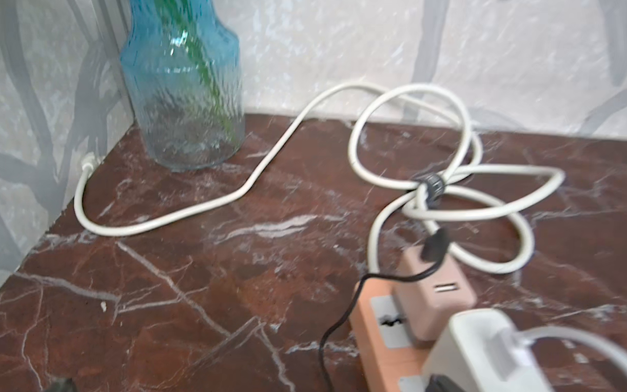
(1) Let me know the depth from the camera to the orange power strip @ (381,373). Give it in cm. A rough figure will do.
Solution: 21 cm
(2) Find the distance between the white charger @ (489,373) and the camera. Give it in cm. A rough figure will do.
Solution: 16 cm
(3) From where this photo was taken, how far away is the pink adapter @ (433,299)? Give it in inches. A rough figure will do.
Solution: 8 in
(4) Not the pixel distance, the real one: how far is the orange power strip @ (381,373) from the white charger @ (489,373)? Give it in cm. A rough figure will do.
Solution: 7 cm
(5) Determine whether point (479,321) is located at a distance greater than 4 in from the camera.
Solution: yes
